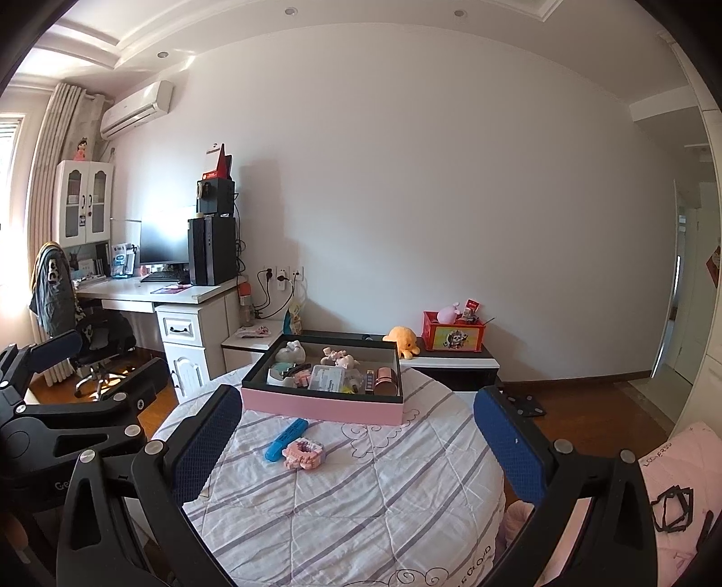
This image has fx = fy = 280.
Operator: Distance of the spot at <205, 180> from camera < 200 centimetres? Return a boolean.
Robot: True
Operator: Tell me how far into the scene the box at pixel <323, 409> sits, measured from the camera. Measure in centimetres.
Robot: 44.7 centimetres from the camera.
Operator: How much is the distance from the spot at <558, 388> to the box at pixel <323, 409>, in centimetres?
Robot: Roughly 217.1 centimetres in a straight line.
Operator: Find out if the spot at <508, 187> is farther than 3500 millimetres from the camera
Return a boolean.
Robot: False
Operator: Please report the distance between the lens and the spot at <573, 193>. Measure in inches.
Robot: 54.2 inches, roughly.
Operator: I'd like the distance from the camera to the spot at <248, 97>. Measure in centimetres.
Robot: 136.9 centimetres.
